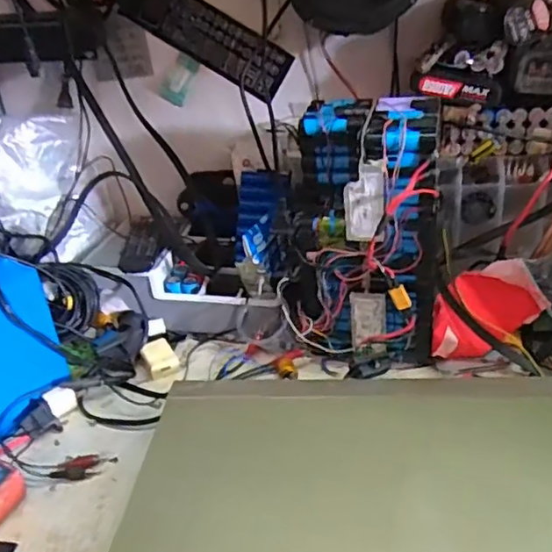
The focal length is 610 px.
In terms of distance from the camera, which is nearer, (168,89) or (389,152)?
(389,152)

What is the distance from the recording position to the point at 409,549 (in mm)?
455

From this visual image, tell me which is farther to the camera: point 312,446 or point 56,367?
point 56,367

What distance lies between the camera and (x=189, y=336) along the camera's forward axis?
79.9cm

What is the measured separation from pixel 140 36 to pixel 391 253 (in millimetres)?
460

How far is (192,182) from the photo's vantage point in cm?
85.4

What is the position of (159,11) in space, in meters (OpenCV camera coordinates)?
(-0.149, -0.338, 0.783)

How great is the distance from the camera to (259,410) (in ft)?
2.01

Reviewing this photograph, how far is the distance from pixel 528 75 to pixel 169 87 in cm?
45.0

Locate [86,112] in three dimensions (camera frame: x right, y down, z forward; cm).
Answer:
(-26.0, -22.4, 84.1)

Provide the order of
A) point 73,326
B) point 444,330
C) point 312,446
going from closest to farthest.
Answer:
point 312,446 → point 444,330 → point 73,326

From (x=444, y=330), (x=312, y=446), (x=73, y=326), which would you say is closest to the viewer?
(x=312, y=446)

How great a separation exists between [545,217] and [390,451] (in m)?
0.37

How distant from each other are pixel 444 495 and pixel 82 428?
15.50 inches

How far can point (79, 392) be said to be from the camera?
70.6 cm

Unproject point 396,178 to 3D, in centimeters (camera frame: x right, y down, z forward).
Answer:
(11.6, -9.4, 58.2)

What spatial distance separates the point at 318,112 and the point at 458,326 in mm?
287

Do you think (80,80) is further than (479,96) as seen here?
Yes

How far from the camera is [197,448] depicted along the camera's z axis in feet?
1.84

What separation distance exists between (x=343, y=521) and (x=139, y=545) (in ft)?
0.53

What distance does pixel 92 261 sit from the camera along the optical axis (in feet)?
2.66

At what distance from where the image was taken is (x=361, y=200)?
602 mm

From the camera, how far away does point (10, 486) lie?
22.69 inches
